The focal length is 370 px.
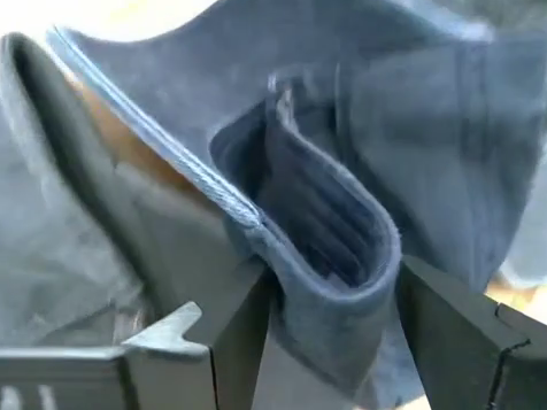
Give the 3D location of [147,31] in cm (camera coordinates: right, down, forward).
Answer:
(-6.7, -9.3, 20.6)

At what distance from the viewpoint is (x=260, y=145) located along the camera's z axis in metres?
0.164

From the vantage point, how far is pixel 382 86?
171mm

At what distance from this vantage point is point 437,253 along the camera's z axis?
170 millimetres

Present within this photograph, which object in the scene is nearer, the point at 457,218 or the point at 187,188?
the point at 187,188

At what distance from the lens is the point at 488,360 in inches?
2.35

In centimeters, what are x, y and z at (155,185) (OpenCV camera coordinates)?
(-4.0, -0.7, 13.1)

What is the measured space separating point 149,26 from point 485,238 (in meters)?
0.205

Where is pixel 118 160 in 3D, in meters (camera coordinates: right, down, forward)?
(-0.051, -0.015, 0.129)

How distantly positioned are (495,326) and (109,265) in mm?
125

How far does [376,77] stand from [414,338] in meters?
0.126

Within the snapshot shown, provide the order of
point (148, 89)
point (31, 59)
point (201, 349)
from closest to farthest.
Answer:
1. point (201, 349)
2. point (31, 59)
3. point (148, 89)

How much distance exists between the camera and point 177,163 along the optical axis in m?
0.104

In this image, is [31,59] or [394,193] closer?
[31,59]

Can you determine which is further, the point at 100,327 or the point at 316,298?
the point at 100,327

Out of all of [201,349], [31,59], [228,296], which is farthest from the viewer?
[31,59]

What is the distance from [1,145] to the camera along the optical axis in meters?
0.162

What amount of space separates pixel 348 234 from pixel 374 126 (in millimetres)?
79

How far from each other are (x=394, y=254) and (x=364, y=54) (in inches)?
4.86

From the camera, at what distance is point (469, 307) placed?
6.9 cm

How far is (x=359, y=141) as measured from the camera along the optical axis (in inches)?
7.01

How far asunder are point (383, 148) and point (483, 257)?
71 millimetres

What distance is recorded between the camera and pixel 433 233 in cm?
17.0
